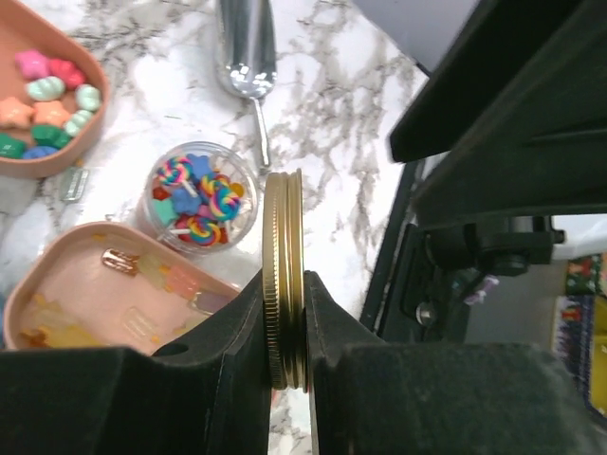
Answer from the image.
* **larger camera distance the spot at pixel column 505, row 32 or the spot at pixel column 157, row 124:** the spot at pixel column 157, row 124
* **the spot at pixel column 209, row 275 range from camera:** 27.8cm
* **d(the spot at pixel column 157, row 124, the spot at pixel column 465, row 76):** 26.9cm
